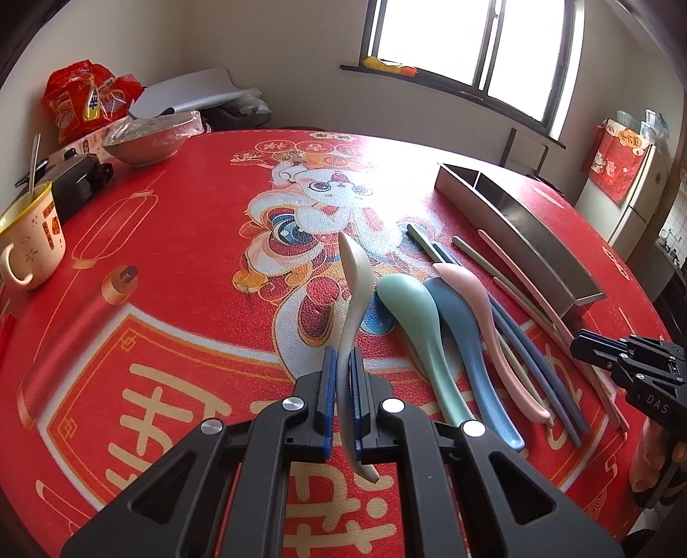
teal spoon (x, y) - <412, 318>
pixel of the pink spoon - <481, 318>
range to the blue spoon - 15.8 centimeters
the spot at <357, 260> distance from lens - 14.7 centimeters
farther from camera (the spot at <170, 113> vs the spot at <377, 352>) - the spot at <170, 113>
